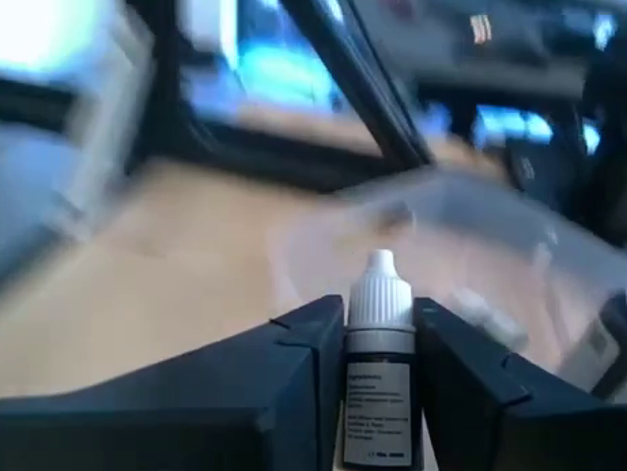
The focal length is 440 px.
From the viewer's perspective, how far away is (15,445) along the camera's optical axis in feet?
0.12

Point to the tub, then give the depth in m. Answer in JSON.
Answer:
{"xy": [442, 259], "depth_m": 0.310}

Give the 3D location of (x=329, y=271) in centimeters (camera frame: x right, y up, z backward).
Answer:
(1.1, -2.3, -28.6)

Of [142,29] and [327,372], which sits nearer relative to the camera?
[327,372]

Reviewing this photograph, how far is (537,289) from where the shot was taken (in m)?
0.29

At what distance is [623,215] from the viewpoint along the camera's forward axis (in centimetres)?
31.0

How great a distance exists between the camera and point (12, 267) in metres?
0.26

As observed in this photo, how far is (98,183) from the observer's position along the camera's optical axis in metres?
0.31

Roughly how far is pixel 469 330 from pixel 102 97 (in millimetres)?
305

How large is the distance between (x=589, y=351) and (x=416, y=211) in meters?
0.19

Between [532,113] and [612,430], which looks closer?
[612,430]

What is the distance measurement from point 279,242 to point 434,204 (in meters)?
0.13

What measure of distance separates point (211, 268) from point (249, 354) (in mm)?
218

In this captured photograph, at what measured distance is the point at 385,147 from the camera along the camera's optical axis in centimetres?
33.0

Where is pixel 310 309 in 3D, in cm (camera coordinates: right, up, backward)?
(0.0, -1.6, -9.3)

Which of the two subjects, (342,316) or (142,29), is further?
(142,29)

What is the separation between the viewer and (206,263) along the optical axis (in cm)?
27.9

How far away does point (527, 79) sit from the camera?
1.624 ft
